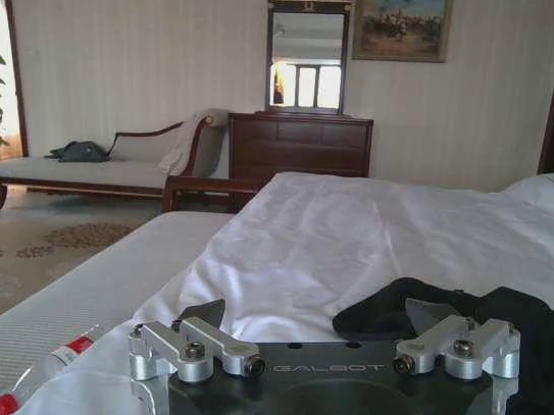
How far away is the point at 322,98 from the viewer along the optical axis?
139.37 inches

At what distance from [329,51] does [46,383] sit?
3.460 metres

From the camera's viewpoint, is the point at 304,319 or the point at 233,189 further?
the point at 233,189

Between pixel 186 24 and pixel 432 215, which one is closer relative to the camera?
pixel 432 215

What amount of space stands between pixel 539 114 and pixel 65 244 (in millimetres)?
3832

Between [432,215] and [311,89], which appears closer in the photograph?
[432,215]

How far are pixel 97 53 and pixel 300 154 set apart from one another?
2107mm

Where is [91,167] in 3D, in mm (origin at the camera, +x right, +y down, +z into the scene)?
(-1496, -321, 3307)

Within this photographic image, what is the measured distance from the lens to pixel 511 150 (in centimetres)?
344.6

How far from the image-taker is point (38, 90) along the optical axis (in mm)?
3855

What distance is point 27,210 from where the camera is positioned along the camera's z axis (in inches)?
130.92

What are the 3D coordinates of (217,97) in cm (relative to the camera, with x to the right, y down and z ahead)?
(-53.0, -99.3, 366.7)

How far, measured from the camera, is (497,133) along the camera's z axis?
343.4 centimetres

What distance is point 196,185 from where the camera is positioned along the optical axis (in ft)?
6.108

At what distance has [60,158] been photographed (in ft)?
11.881

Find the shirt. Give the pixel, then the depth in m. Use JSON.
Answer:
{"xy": [539, 358], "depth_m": 0.400}

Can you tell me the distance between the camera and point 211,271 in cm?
71.2

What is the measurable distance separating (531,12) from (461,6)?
562 mm
